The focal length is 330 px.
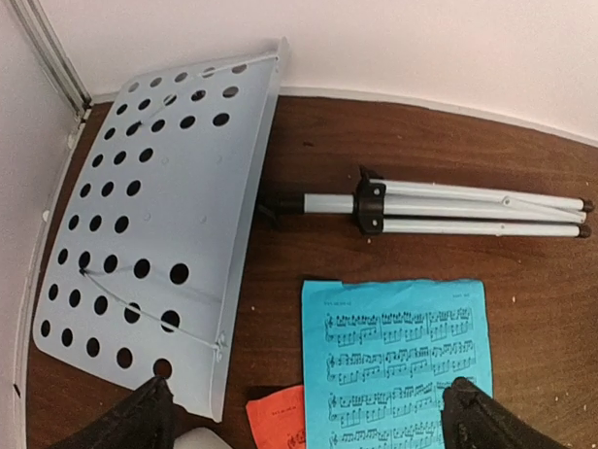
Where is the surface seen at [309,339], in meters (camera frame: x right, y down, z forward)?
(0.010, 0.113, 0.307)

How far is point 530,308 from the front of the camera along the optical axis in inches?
13.00

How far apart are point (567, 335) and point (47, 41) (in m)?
0.819

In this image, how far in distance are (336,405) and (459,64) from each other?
1.522 feet

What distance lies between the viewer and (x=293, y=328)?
0.315 metres

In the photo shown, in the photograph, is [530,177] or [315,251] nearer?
[315,251]

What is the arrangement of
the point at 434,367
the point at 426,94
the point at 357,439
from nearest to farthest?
the point at 357,439
the point at 434,367
the point at 426,94

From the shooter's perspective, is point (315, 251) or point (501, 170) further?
point (501, 170)

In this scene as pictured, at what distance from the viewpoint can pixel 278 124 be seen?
41.7 cm

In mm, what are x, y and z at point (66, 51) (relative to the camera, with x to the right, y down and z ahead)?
(-345, -256, 355)

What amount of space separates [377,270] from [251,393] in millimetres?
182

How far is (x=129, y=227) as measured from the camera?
30.8 centimetres

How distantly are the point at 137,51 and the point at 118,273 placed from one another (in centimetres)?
30.8

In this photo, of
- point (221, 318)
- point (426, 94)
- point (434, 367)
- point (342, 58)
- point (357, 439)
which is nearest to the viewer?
point (221, 318)

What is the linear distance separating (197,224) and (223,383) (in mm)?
141

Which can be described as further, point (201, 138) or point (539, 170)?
point (539, 170)

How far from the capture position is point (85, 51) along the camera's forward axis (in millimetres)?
363

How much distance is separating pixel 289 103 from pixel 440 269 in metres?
0.293

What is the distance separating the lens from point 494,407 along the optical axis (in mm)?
66

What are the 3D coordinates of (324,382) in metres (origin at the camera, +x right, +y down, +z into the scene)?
(0.024, 0.152, 0.290)

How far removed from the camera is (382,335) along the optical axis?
1.024 feet

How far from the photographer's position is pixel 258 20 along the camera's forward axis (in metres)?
0.355

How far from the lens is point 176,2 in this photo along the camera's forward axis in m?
0.320
